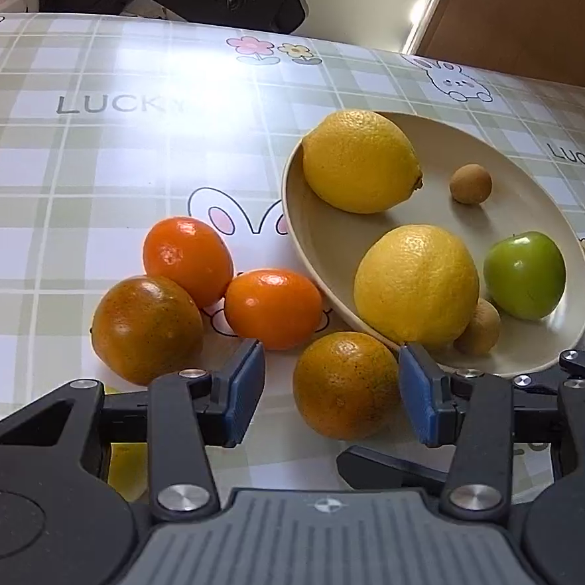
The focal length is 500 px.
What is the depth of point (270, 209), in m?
0.271
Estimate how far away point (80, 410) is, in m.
0.079
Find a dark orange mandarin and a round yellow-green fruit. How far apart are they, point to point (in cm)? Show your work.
Dark orange mandarin: pixel (186, 251), depth ~ 19.8 cm
Round yellow-green fruit: pixel (418, 278), depth ~ 19.8 cm
Gap in the image plane ~ 9.5 cm
Depth gap = 19.8 - 19.8 = 0.0 cm
Total distance = sqrt(gap in the image plane**2 + depth gap**2) = sqrt(9.5**2 + 0.0**2) = 9.5 cm
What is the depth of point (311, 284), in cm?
20.8
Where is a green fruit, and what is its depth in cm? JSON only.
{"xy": [524, 272], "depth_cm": 24.2}
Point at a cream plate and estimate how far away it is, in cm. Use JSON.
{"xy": [333, 239], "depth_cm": 26.2}
